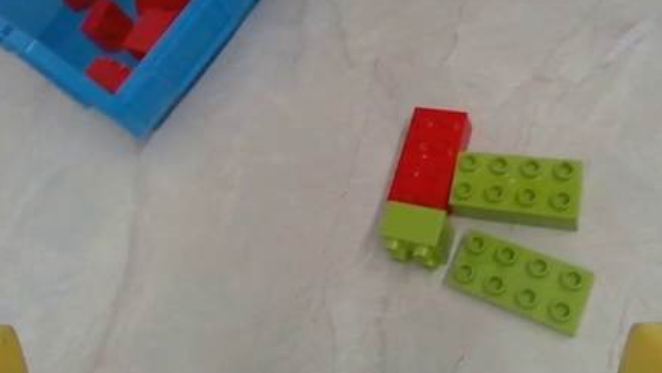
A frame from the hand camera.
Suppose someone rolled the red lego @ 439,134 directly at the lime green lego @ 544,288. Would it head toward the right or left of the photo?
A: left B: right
B
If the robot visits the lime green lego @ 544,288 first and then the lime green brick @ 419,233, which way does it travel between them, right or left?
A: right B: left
B
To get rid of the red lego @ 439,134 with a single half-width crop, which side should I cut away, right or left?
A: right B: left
A
